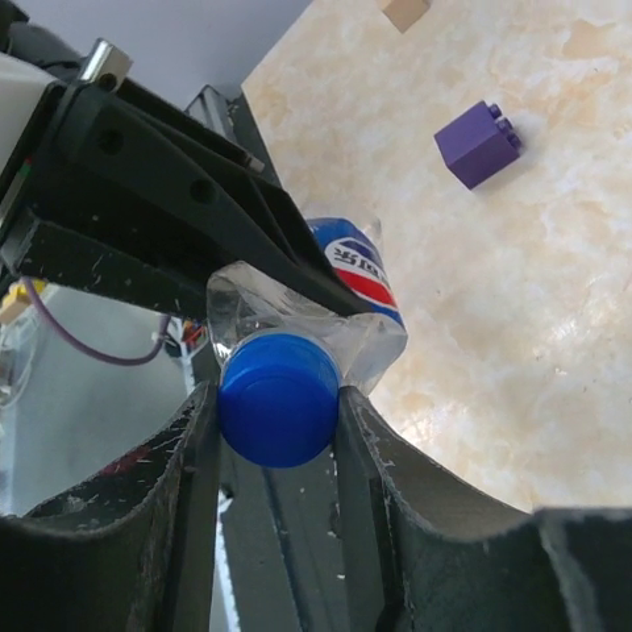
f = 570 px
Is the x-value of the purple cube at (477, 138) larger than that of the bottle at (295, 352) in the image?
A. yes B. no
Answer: A
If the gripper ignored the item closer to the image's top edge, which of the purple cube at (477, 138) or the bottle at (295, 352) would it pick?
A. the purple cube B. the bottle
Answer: B
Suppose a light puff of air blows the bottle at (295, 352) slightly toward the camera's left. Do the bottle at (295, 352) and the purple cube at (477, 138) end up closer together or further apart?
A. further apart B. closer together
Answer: A
